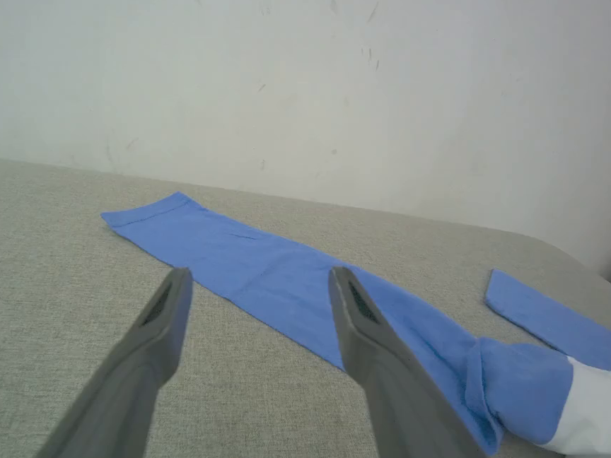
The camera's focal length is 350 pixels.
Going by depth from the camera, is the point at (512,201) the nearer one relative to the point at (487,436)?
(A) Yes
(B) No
(B) No
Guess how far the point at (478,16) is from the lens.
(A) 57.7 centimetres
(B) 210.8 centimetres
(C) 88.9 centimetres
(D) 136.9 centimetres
(A) 57.7 centimetres
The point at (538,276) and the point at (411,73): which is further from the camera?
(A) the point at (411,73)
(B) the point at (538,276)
(A) the point at (411,73)
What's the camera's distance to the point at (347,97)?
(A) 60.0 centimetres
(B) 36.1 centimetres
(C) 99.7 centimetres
(A) 60.0 centimetres
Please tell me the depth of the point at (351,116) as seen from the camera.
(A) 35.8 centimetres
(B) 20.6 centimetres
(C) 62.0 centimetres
(C) 62.0 centimetres
